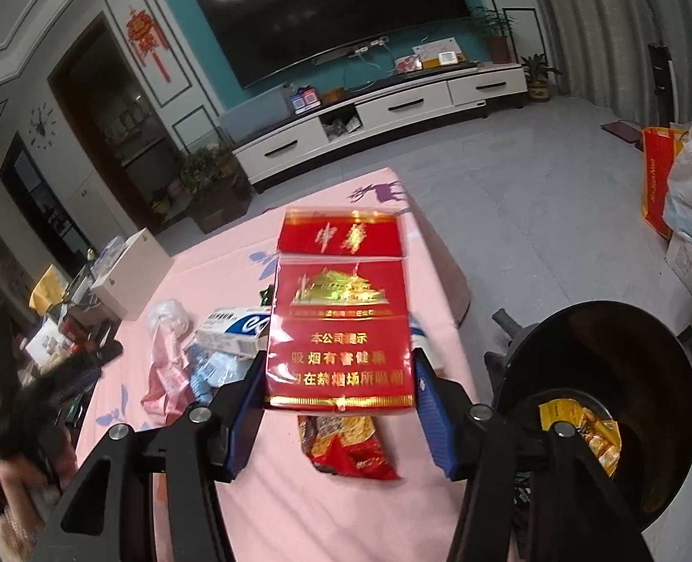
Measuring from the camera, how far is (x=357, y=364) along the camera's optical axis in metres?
0.10

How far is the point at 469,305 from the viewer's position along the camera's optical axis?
30.57 inches

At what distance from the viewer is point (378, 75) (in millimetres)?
1715

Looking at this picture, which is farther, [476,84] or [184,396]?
[476,84]

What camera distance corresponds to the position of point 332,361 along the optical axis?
101 mm

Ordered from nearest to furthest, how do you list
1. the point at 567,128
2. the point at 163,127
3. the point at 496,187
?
the point at 496,187 → the point at 567,128 → the point at 163,127

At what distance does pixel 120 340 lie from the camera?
20.48 inches

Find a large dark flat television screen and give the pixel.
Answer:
(342, 17)

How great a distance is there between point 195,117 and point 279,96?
76.6 cm

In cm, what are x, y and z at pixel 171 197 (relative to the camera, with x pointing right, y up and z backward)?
(-214.0, 103.0, -312.9)

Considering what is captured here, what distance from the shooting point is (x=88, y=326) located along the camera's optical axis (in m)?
0.64

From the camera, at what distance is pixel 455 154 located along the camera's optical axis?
1.41 meters

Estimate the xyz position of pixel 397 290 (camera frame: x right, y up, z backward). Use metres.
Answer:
(0.018, -0.004, -0.107)

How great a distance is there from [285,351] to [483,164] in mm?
1469

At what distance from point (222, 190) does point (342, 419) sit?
74.75 inches

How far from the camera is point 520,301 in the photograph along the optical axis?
72.1 cm

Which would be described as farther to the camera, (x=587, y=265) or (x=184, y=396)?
(x=587, y=265)

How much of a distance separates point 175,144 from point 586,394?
2723 mm
